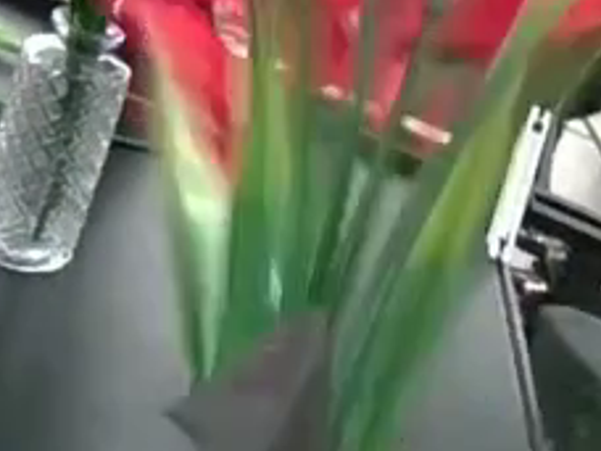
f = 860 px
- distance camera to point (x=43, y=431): 38.2 cm
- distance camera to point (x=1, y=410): 38.2 cm
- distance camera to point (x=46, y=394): 40.1 cm
